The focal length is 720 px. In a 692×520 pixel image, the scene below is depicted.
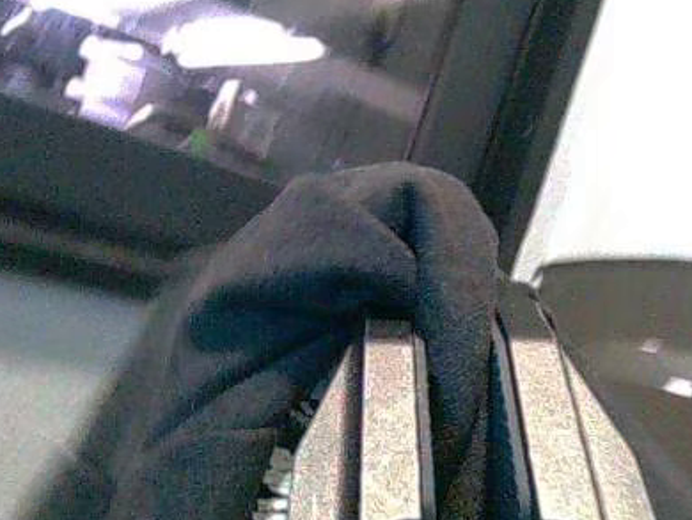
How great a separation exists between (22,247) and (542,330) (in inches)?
16.79

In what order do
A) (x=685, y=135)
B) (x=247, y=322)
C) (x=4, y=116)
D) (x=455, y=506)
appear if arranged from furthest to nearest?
(x=685, y=135)
(x=4, y=116)
(x=247, y=322)
(x=455, y=506)

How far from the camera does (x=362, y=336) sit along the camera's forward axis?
8.8 centimetres

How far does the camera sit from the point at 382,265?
0.09m

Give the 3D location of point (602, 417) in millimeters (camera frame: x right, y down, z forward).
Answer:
(27, 17, 77)

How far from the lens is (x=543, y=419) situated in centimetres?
7.6

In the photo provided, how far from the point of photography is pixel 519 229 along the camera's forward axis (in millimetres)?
593

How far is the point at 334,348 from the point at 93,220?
412mm

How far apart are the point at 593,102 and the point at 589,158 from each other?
0.05 metres

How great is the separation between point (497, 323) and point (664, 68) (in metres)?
0.56

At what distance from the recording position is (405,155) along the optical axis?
24.38 inches

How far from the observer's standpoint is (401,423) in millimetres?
75

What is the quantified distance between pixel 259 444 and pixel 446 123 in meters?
0.56

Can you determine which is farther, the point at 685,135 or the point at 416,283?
the point at 685,135

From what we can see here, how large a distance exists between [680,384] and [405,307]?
0.28 metres

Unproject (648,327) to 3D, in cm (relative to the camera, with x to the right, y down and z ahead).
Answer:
(14.7, 3.2, 34.9)

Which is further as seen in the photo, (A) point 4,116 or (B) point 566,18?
(B) point 566,18

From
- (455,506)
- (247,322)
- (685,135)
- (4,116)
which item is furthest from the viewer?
(685,135)

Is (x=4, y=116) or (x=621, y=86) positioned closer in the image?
(x=4, y=116)

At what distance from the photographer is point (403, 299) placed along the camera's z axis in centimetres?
9.1

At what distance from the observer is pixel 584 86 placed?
0.63m

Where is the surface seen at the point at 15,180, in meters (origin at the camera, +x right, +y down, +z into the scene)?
(-0.207, -0.050, 0.449)

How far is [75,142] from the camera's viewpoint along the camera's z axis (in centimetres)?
46.5
